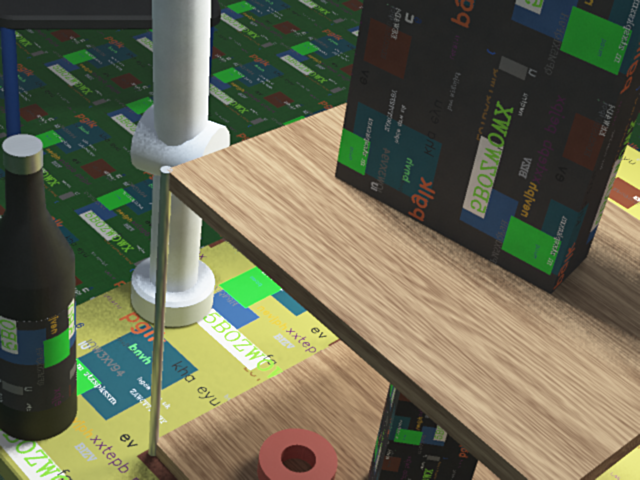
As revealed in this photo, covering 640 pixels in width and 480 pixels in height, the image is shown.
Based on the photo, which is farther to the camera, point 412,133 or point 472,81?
point 412,133

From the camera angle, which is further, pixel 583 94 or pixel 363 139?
pixel 363 139

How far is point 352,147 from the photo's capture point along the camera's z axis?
81.4 cm

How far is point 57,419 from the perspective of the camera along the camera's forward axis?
39.65 inches

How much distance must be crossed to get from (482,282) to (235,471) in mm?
346

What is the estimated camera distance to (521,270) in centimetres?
76.8

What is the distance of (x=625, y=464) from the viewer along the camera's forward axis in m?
1.080

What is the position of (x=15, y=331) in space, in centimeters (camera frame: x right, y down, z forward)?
(-25.5, 7.6, 92.5)

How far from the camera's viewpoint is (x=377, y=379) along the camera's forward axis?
1.104 meters

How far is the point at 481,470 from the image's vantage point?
1029 mm

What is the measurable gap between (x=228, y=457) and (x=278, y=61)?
6.831ft

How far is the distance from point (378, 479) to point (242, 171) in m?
0.283

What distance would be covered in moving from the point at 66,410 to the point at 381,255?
39.2 cm

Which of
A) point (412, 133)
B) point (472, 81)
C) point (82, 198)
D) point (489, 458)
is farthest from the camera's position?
point (82, 198)

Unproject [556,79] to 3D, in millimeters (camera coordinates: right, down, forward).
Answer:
(146, -99, 684)

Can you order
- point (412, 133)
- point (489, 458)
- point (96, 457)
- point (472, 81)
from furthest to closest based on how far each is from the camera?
point (96, 457) > point (412, 133) > point (472, 81) > point (489, 458)

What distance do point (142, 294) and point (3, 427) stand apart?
0.200m

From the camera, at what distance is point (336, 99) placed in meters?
2.858

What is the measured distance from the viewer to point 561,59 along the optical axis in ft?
2.215

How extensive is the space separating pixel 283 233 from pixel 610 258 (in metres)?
0.239

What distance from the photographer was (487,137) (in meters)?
0.735

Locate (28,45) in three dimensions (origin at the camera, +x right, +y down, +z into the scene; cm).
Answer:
(-75.7, -50.5, 287.5)

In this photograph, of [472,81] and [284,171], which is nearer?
[472,81]
